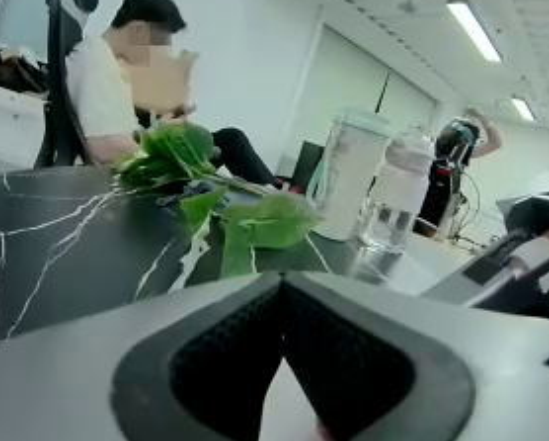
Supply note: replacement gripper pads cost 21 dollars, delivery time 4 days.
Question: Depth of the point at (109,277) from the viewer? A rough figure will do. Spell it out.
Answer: twenty-one centimetres

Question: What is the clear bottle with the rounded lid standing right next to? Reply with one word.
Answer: Bottle

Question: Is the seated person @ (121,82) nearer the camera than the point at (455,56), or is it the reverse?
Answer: the seated person @ (121,82)

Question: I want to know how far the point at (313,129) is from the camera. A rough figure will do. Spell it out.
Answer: three hundred eighty-four centimetres

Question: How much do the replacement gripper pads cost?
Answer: The replacement gripper pads cost 21 dollars.

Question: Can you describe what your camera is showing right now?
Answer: Past the dark gripper at the bottom, there's a black marble-patterned surface with green leaves and two bottles on it, in a bright room with one person sitting and another standing further back.

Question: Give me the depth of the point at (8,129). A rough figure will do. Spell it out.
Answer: one hundred seventy-three centimetres

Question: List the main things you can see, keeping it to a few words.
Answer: Leaves, bottles, table, two people, gripper, ceiling lights

